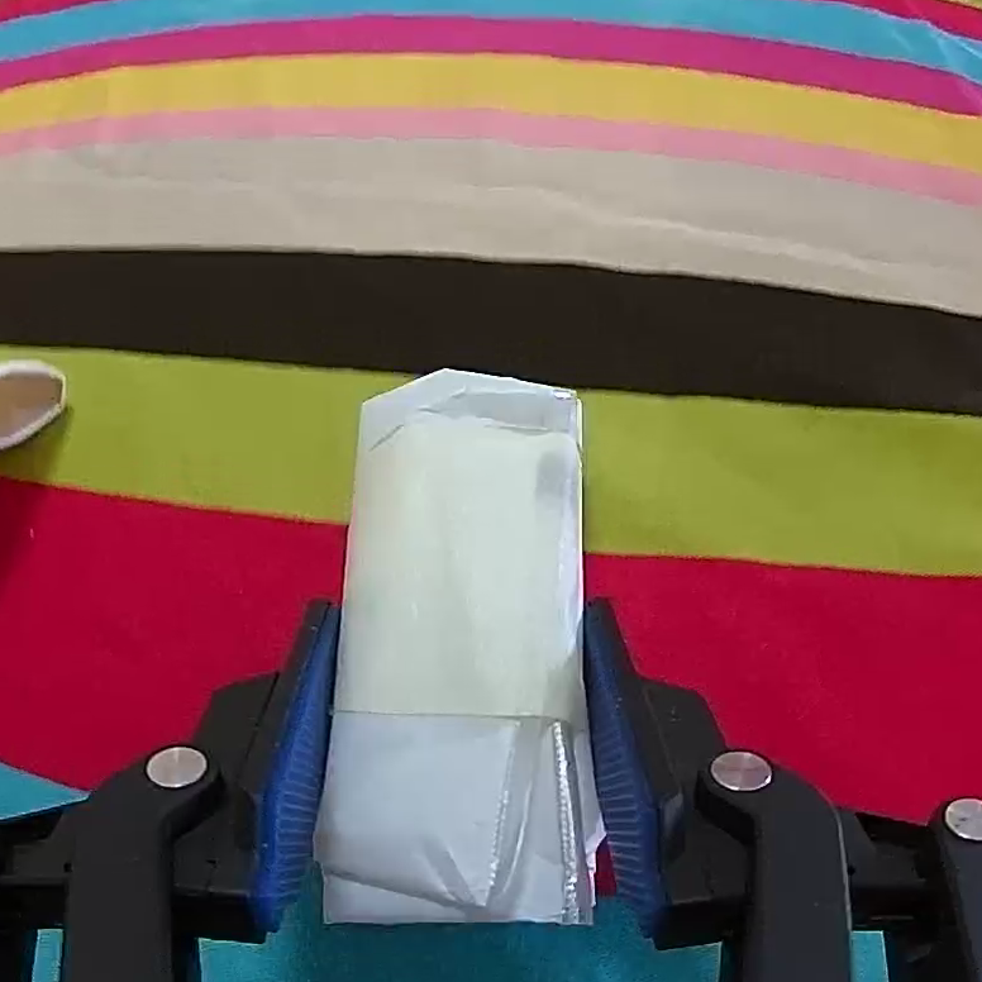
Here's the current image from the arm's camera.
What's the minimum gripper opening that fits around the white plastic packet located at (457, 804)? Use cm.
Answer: Roughly 3cm.
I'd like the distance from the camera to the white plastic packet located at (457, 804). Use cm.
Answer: Roughly 9cm.
